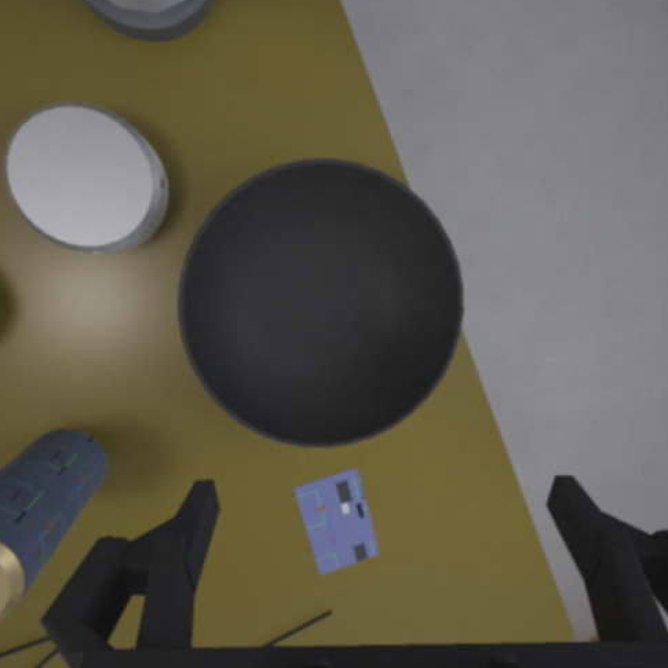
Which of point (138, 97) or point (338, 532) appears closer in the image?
point (138, 97)

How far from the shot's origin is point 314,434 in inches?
12.29

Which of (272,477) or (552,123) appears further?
(552,123)

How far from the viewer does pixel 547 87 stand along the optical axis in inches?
49.42

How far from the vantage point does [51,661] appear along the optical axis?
0.351 m

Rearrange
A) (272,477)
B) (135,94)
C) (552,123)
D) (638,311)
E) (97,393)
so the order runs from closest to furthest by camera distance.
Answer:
(135,94), (97,393), (272,477), (552,123), (638,311)

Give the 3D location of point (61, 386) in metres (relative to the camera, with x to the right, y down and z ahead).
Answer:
(-0.191, 0.037, 0.322)

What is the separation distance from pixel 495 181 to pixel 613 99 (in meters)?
0.420

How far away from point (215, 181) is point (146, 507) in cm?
24.8

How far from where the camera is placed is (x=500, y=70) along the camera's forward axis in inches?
48.28

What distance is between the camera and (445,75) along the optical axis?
120.3 centimetres

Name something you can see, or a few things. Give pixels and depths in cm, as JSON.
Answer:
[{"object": "bowl", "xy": [320, 303], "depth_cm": 34.0}, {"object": "card", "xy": [338, 521], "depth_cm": 37.4}, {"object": "can", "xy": [22, 521], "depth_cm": 22.3}]

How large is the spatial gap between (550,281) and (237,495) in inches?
49.75

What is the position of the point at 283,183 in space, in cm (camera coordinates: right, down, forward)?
(-3.2, -9.4, 29.0)

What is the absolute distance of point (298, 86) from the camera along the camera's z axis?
0.318 m

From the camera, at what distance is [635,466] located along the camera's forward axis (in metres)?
1.518

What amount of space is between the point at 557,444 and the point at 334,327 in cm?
137.4

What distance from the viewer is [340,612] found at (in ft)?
1.279
